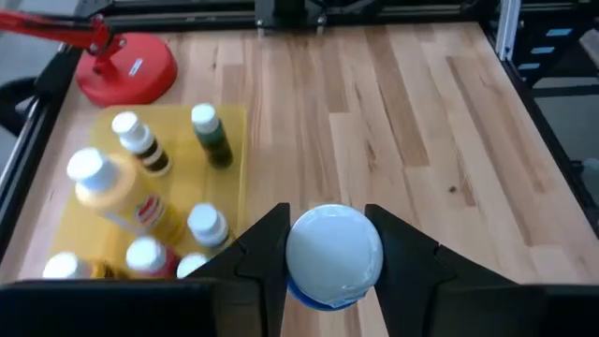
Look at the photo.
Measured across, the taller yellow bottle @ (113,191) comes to 5 centimeters.
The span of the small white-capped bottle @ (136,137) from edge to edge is 3 centimeters.
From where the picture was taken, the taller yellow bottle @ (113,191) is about 25 centimeters away.
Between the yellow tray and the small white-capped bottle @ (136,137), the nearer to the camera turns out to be the small white-capped bottle.
